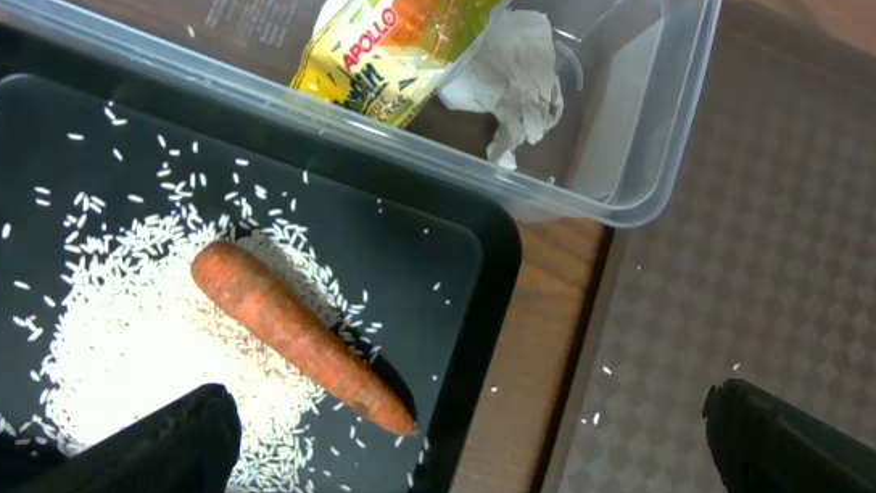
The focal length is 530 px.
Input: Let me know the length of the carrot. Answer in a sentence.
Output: It's 0.129 m long.
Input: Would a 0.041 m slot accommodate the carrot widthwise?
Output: yep
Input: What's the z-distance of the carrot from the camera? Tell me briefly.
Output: 0.226 m from the camera.
